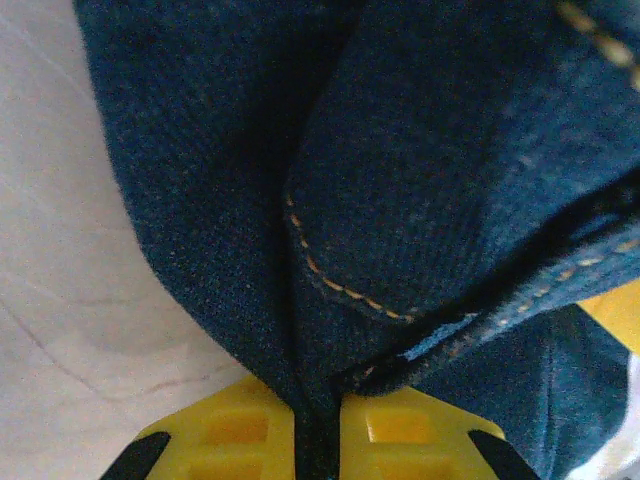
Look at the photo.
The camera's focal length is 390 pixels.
What distance separates the spot at (x=22, y=396) from the camera? Answer: 3.2 inches
Checking: how far is the spot at (x=261, y=333) from the spot at (x=79, y=55)? Answer: 2.1 inches
What is the depth value of the spot at (x=531, y=405)? Answer: 5.4 inches
Depth of the spot at (x=261, y=333) from the viewer? Answer: 2.6 inches
